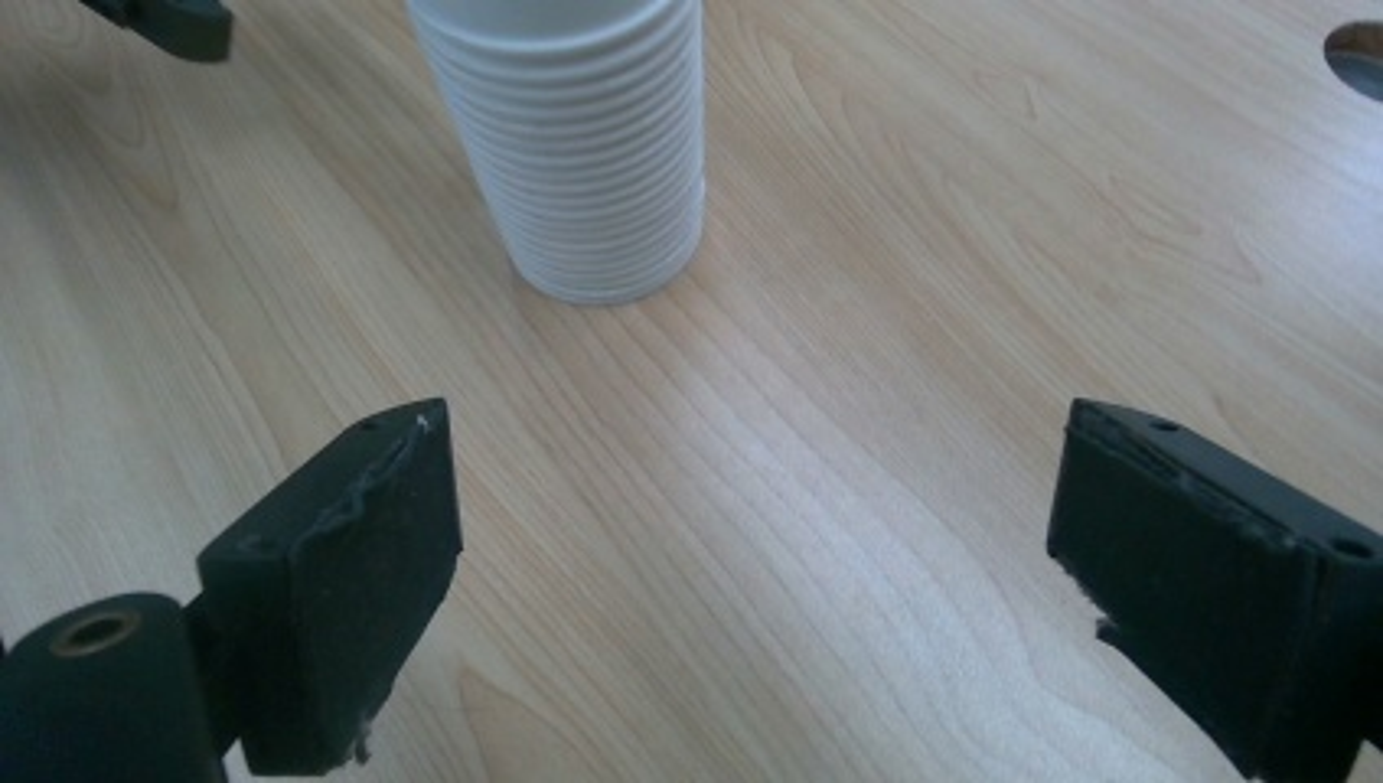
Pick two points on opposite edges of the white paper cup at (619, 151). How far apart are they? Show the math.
Physical size ≈ 6.6 cm
Edge pixels: (468, 151), (702, 151)
Apparent size = 702 − 468 = 234 px
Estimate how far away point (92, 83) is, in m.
0.300
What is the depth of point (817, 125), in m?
0.277
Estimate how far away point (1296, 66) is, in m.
0.283
